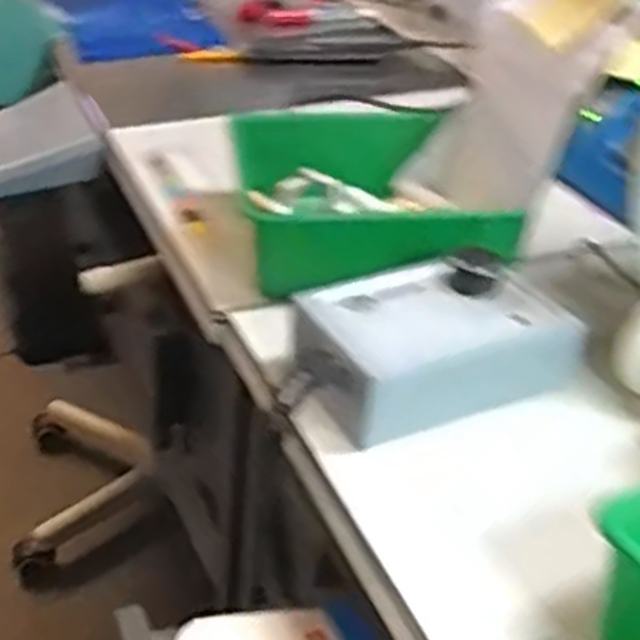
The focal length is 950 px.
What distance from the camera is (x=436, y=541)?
44.9 cm

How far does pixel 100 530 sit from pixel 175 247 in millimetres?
854

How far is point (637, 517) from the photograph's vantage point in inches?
15.30

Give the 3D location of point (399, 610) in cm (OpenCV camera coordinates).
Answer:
(3.2, 12.3, 41.9)

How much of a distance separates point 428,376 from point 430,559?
0.092 metres

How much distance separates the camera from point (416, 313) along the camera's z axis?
0.515 m

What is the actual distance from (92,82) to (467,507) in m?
0.635

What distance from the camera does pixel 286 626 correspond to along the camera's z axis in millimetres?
503

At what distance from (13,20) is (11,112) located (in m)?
0.155

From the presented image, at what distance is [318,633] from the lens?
512 millimetres

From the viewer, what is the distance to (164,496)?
1415mm

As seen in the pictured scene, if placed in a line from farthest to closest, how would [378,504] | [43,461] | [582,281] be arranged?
[43,461]
[582,281]
[378,504]

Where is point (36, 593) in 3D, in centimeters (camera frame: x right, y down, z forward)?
(-41.7, 40.3, 136.6)

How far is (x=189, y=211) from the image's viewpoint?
0.676m

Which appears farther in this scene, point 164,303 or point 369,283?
point 164,303

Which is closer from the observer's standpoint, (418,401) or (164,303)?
(418,401)

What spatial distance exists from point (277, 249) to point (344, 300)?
2.66 inches

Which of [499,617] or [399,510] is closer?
[499,617]

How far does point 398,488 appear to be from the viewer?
0.470m

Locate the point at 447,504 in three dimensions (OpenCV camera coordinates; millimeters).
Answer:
(58, 87, 469)

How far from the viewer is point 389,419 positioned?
486mm

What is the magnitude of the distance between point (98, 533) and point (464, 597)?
1.069m

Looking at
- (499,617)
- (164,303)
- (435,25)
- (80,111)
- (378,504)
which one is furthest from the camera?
(435,25)
